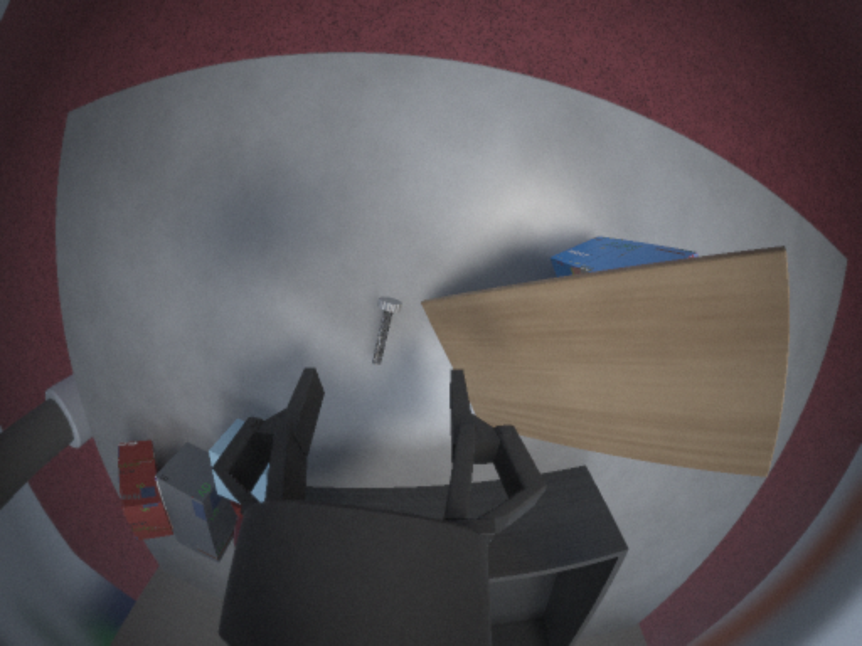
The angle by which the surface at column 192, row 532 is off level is 0°.
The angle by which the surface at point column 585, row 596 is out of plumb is 0°.
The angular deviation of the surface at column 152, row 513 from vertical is 45°.
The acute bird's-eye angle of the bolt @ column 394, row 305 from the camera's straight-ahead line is 11°.
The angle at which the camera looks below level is 73°.
